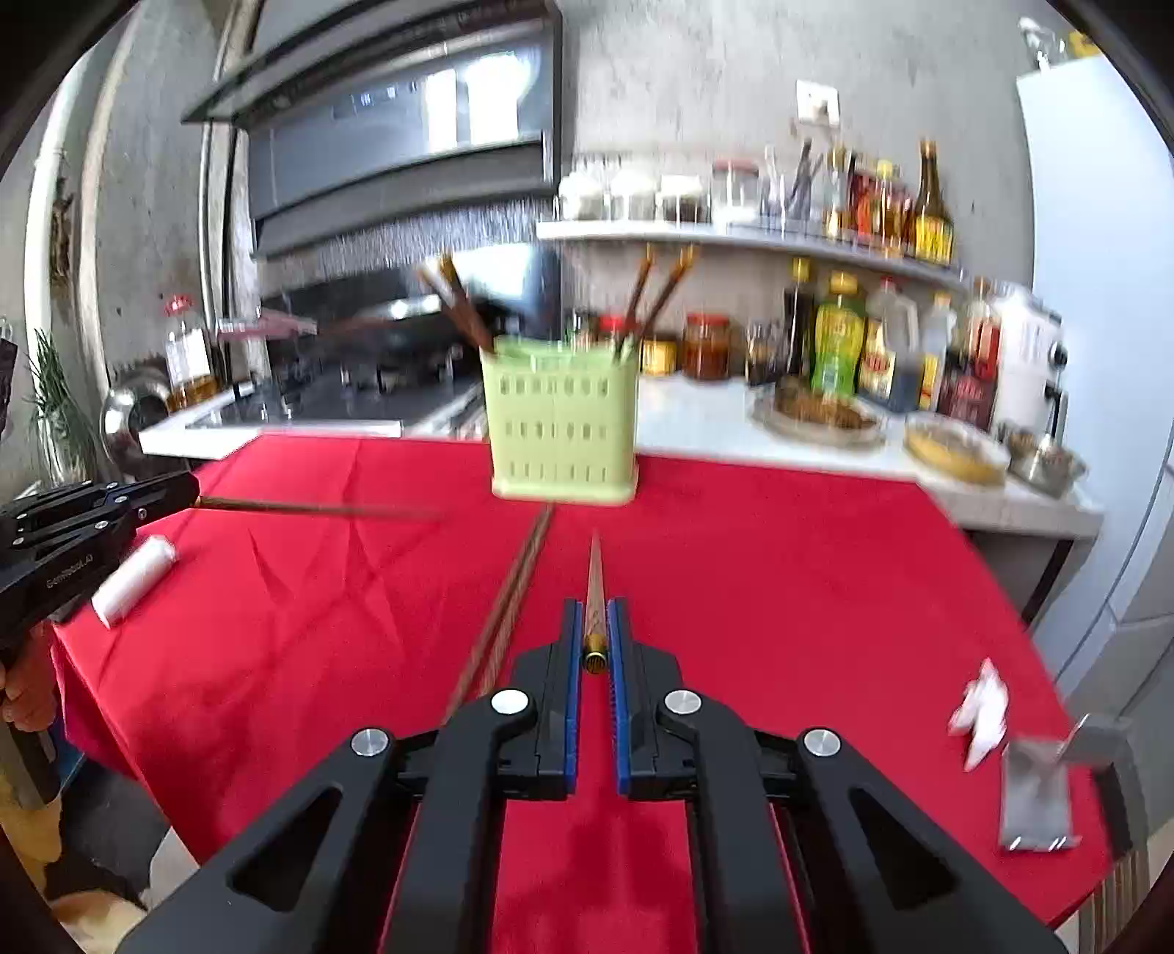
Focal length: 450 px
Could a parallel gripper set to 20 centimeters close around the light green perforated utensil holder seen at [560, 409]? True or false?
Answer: True.
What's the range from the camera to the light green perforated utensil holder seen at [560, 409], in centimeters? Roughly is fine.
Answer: 39 centimeters.
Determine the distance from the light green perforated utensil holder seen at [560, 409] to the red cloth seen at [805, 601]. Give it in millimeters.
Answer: 254 millimeters.
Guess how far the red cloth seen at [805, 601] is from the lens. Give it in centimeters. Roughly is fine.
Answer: 29 centimeters.
